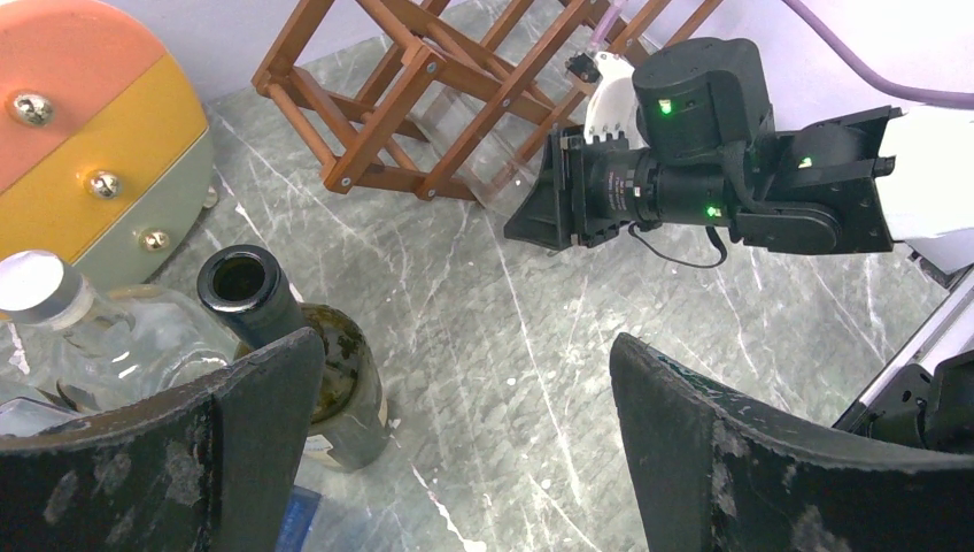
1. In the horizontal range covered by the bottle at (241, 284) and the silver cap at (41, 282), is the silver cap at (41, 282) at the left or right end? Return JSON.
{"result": "left"}
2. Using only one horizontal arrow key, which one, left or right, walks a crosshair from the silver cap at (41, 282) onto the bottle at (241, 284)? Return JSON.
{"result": "right"}
